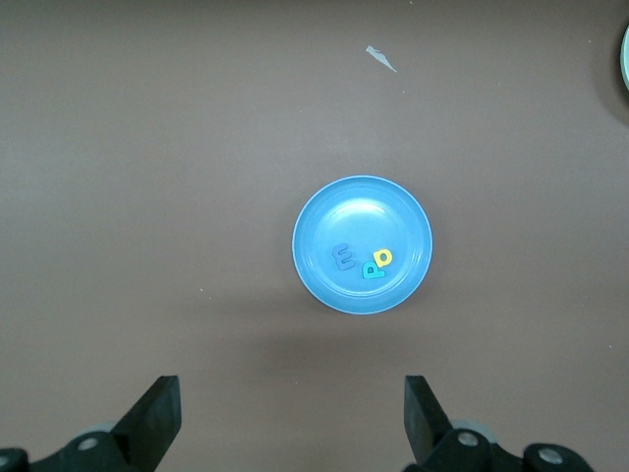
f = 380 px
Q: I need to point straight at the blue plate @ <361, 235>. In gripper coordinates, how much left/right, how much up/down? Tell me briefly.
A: Shift 73mm to the right and 35mm up.
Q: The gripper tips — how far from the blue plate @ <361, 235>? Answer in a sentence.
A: The distance separating the blue plate @ <361, 235> from the fingertips is 403mm.
